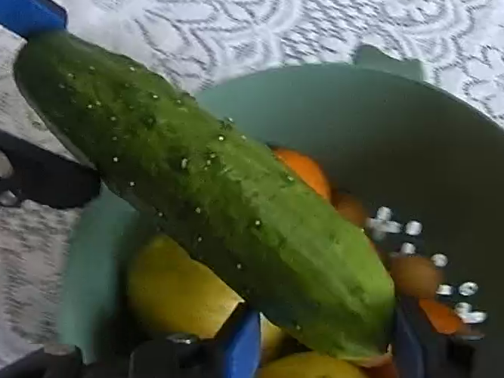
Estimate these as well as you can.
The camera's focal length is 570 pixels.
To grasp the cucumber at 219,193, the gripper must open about 32 millimeters.
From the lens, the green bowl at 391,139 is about 257 millimeters away.
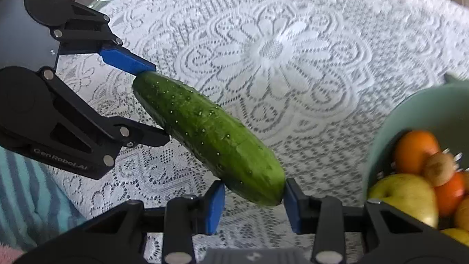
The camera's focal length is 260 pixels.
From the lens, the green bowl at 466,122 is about 180 millimeters away.
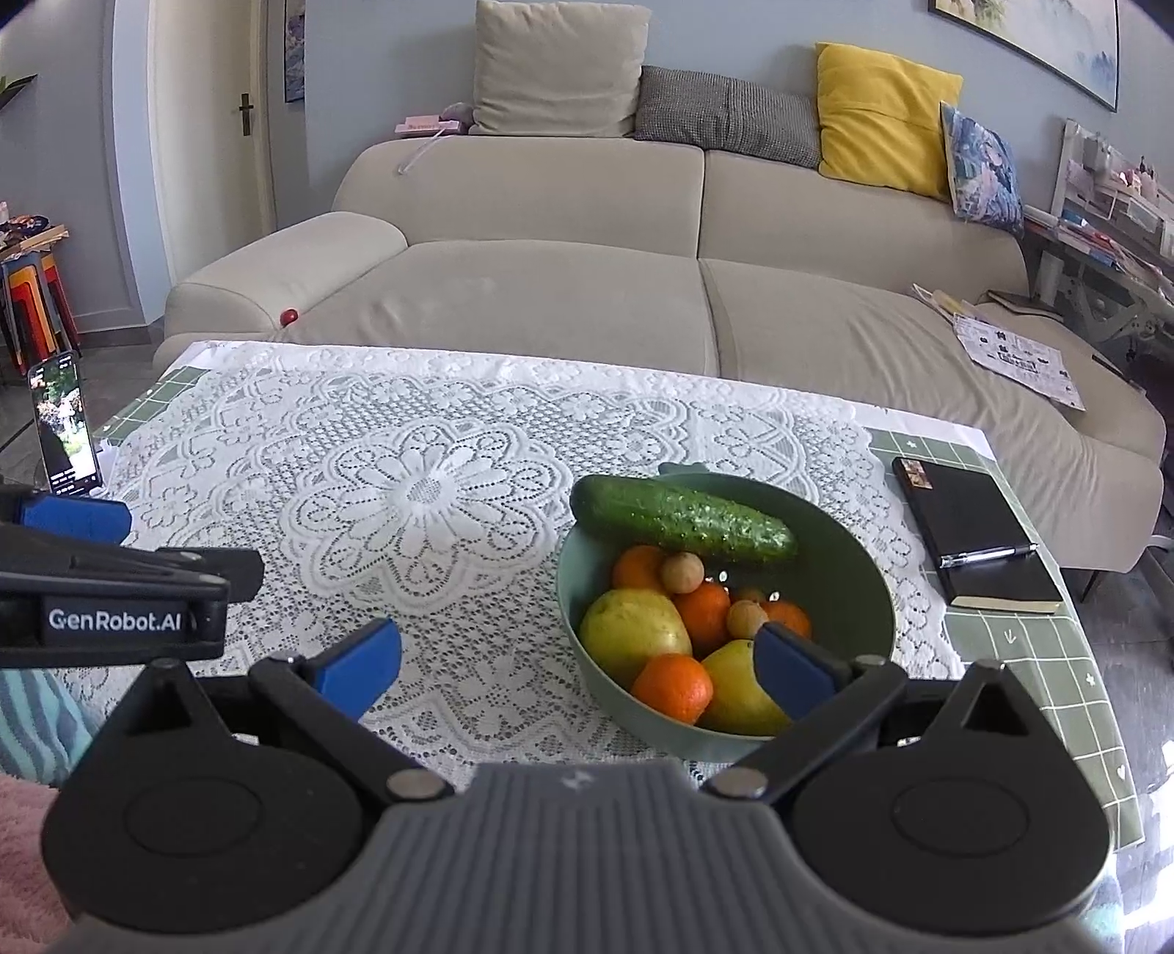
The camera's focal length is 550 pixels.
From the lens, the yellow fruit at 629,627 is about 291 millimeters away.
